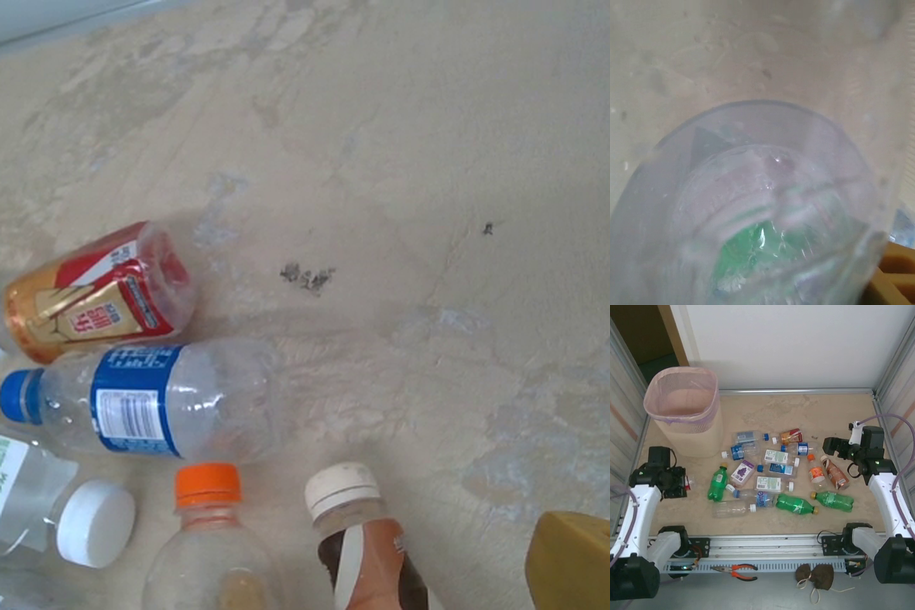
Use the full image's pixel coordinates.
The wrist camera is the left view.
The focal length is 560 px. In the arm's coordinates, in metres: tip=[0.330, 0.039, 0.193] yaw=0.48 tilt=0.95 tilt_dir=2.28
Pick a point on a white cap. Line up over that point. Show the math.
White cap: at (342, 488)
Where the gripper would land: (358, 572)
Gap right in the picture ~ -0.005 m
Gap up in the picture ~ 0.034 m
Picture right, in the arm's axes = (cos(yaw), sin(yaw)) = (cos(0.48), sin(0.48)) = (0.887, 0.462)
Picture up, in the arm's axes = (-sin(yaw), cos(yaw)) = (-0.462, 0.887)
Move = gap right * picture right + gap up * picture up = -0.005 * (0.887, 0.462) + 0.034 * (-0.462, 0.887) = (-0.020, 0.028) m
Goal = tip + move = (0.330, 0.039) + (-0.020, 0.028) = (0.310, 0.067) m
Distance to move = sqrt((-0.020)**2 + 0.028**2) = 0.034 m
Lined up to begin with (within 0.02 m)? 0.034 >= 0.02, so no
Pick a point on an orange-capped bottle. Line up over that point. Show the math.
Orange-capped bottle: at (219, 593)
Where the gripper would land: (358, 572)
Gap right in the picture ~ -0.055 m
Gap up in the picture ~ -0.008 m
Picture right, in the arm's axes = (cos(yaw), sin(yaw)) = (cos(0.48), sin(0.48)) = (0.887, 0.462)
Picture up, in the arm's axes = (-sin(yaw), cos(yaw)) = (-0.462, 0.887)
Move = gap right * picture right + gap up * picture up = -0.055 * (0.887, 0.462) + (-0.008) * (-0.462, 0.887) = (-0.045, -0.033) m
Goal = tip + move = (0.330, 0.039) + (-0.045, -0.033) = (0.285, 0.006) m
Distance to move = sqrt((-0.045)**2 + (-0.033)**2) = 0.056 m
Lined up to begin with (within 0.02 m)? 0.056 >= 0.02, so no
